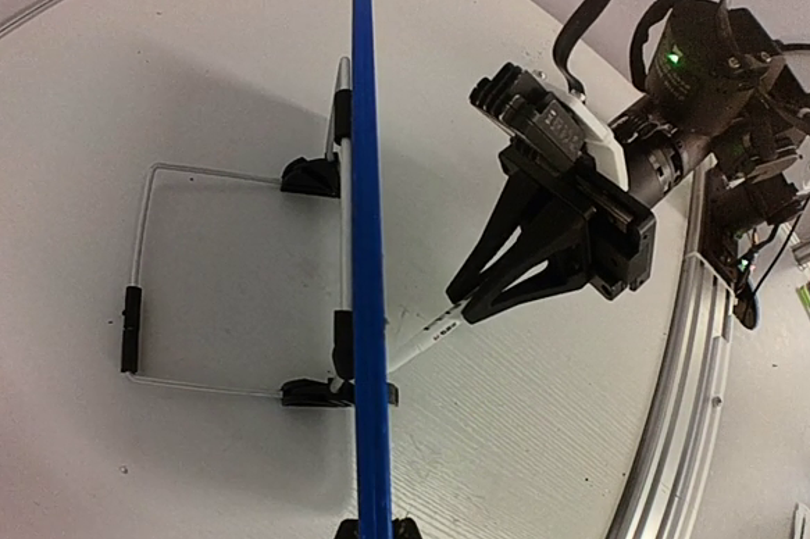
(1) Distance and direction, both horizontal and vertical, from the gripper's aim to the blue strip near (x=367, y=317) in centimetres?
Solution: 0.3 to the left; 4.6 up
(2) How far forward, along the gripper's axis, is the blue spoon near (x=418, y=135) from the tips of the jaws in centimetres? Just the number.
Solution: Not visible.
